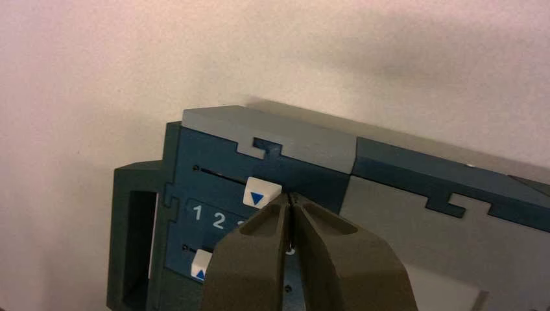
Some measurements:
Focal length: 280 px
Question: What's the camera depth reading for the spot at x=152, y=17 (cm)? Tell me briefly.
Answer: I'd estimate 24.9 cm.

Question: Where in the image do you see the white top slider, and how far from the camera (in cm)?
Answer: x=263, y=192, 14.7 cm

